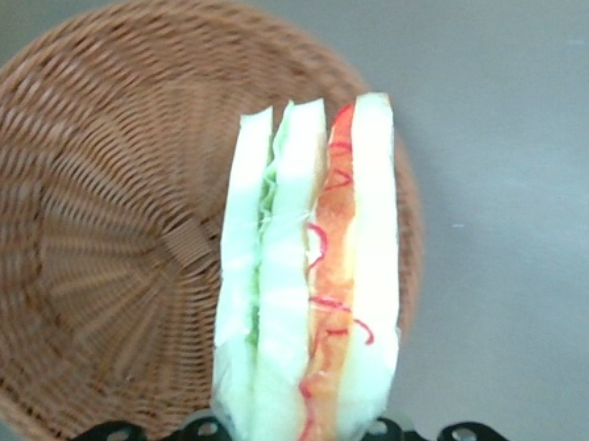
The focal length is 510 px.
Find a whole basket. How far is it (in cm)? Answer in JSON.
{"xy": [81, 199], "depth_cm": 33.8}
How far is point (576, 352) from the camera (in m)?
0.340
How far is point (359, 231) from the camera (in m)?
0.134
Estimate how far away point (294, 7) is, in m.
0.343
